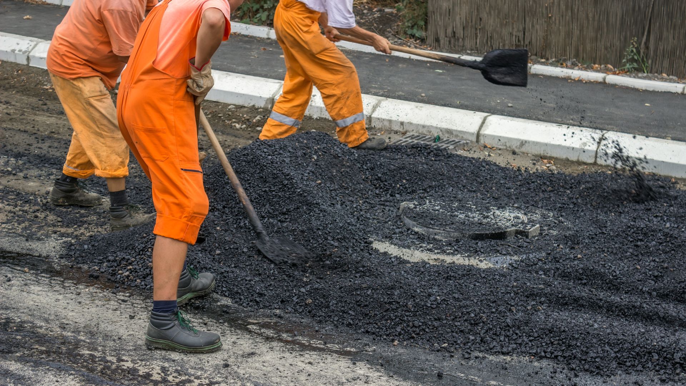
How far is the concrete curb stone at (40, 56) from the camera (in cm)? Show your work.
Edge pixels: (44, 40), (41, 68)
Real size ≈ 37.1 cm
Size in the image = sqrt((44 - 41)^2 + (68 - 40)^2) = 28 px
Focal length ≈ 640 px
Depth = focal length * real size / size in the image = 640 * 37.1 / 28 = 848.0 cm
